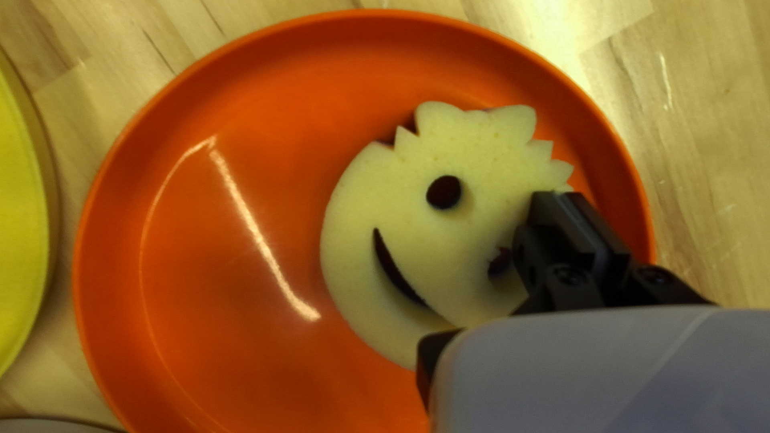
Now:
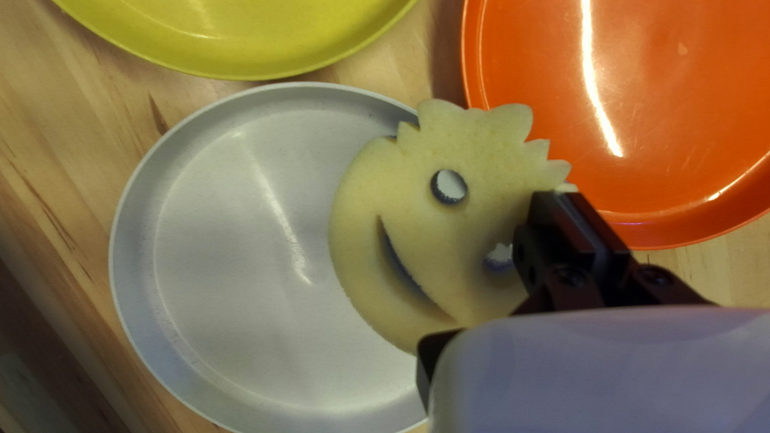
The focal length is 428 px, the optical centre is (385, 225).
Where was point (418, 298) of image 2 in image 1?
moved
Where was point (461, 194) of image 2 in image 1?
moved
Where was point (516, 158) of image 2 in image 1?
moved
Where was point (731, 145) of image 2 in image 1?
hidden
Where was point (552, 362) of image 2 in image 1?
on the gripper
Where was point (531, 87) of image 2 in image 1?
[234, 369]
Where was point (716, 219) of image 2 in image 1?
out of view
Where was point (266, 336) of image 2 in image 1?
out of view
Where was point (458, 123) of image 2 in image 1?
moved
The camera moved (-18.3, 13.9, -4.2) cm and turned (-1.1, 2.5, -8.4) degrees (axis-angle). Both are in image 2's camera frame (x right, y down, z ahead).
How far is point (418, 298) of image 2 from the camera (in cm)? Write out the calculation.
Match in image 1: it moved, so can't triangulate
Depth ≈ 16.9 cm
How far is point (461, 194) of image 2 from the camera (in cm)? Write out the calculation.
Match in image 1: it moved, so can't triangulate
Depth ≈ 16.0 cm
